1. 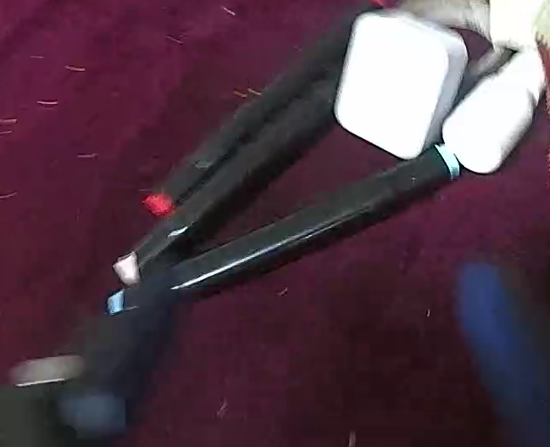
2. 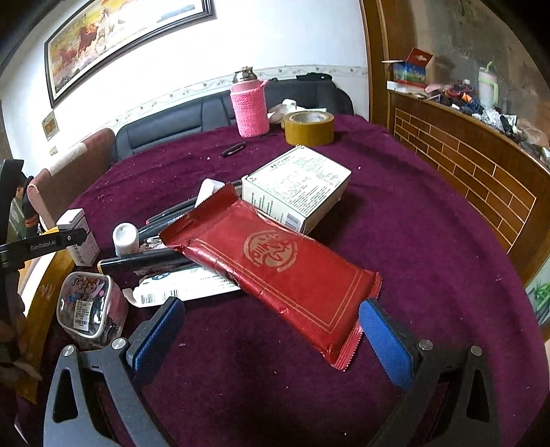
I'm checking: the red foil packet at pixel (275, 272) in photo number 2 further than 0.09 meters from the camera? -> yes
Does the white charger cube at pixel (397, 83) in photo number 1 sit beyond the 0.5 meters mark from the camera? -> no
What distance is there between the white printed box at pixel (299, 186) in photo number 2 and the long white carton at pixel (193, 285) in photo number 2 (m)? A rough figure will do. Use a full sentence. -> The vector from the white printed box at pixel (299, 186) in photo number 2 to the long white carton at pixel (193, 285) in photo number 2 has a length of 0.13 meters.
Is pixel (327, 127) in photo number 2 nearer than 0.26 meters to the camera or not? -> no
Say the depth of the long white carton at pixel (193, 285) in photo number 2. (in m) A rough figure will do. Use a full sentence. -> The z-distance from the camera to the long white carton at pixel (193, 285) in photo number 2 is 0.16 meters.
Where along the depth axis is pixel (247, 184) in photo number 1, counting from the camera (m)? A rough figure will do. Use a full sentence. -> Pixel (247, 184) in photo number 1 sits 0.21 meters from the camera.
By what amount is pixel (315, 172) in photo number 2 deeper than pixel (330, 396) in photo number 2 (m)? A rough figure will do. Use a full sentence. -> How much farther pixel (315, 172) in photo number 2 is than pixel (330, 396) in photo number 2 from the camera: 0.10 meters.
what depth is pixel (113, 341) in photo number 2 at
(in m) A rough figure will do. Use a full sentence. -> The range from the camera to pixel (113, 341) in photo number 2 is 0.06 meters.
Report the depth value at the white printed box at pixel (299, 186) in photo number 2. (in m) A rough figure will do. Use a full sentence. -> Along the camera's viewing axis, the white printed box at pixel (299, 186) in photo number 2 is 0.19 meters out.
